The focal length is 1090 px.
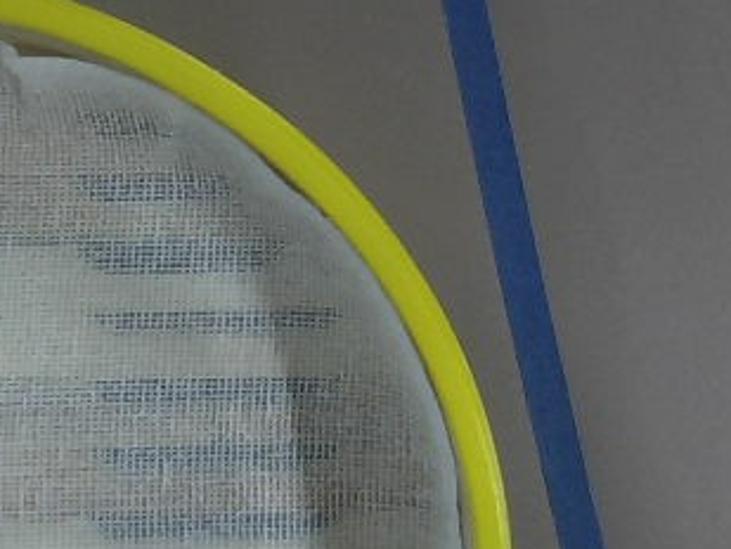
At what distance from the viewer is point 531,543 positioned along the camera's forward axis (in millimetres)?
257

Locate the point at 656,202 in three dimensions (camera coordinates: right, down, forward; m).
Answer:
(0.067, -0.017, 0.259)

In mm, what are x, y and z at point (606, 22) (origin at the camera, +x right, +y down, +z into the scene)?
(56, -58, 257)

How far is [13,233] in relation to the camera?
0.222 m

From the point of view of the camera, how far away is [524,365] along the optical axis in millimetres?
256

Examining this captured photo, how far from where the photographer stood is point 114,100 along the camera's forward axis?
0.724 feet

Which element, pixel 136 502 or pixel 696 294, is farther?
pixel 696 294

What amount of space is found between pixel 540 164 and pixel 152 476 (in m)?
0.113

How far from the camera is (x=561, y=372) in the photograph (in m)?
0.257

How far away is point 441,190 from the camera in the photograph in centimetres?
25.4

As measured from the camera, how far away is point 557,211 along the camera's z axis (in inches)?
10.11

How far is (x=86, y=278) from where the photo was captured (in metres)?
0.223

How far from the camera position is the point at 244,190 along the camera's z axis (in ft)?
0.739

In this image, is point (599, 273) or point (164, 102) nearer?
point (164, 102)

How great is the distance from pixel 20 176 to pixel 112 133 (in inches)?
0.83

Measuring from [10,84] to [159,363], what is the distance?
0.065 metres

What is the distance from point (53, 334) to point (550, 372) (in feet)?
0.370

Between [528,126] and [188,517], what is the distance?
0.117m

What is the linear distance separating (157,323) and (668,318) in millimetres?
118

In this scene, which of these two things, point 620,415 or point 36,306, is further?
point 620,415

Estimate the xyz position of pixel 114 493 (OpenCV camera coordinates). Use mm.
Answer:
(-52, 45, 224)
